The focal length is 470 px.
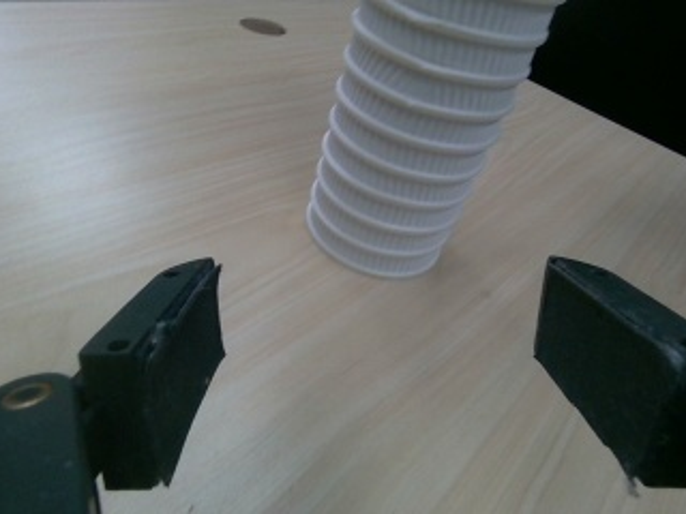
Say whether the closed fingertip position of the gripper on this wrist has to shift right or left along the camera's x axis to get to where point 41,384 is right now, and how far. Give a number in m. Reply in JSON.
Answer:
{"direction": "left", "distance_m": 0.050}

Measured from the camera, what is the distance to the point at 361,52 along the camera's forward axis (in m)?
0.18

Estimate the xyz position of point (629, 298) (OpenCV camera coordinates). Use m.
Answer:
(0.049, 0.007, 0.081)

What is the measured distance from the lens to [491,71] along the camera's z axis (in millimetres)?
173

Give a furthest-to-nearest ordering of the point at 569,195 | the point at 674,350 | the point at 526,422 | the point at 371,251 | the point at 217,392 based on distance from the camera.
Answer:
the point at 569,195 > the point at 371,251 > the point at 526,422 > the point at 217,392 > the point at 674,350

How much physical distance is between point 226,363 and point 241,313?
0.085 feet

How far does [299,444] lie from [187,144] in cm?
20.3

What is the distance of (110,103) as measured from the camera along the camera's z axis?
0.30 meters

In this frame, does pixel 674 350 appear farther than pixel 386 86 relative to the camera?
No

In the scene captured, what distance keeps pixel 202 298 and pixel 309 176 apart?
21.7cm

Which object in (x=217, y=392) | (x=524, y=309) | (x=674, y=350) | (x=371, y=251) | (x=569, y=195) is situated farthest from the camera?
(x=569, y=195)

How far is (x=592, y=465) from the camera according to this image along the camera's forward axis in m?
0.19

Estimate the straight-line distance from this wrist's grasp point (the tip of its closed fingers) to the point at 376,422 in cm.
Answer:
8.7

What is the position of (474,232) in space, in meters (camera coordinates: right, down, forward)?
(0.082, -0.015, 0.293)

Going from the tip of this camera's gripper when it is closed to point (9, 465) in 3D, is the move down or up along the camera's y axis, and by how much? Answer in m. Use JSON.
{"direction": "down", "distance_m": 0.017}

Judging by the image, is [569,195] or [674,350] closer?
[674,350]

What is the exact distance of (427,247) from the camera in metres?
0.23

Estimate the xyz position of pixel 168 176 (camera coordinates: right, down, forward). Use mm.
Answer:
(-99, -45, 260)

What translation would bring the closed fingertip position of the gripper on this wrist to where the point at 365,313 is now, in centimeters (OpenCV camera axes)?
(0.2, 2.0, 10.6)

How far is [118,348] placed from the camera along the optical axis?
0.07m

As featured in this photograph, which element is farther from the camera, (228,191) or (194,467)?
(228,191)

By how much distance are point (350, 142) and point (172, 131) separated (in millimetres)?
149

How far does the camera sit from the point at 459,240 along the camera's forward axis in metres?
0.28

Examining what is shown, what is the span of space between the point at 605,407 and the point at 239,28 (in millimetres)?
491

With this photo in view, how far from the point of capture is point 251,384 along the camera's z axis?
0.582ft

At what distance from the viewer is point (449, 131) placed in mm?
187

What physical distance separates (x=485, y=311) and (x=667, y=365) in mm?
176
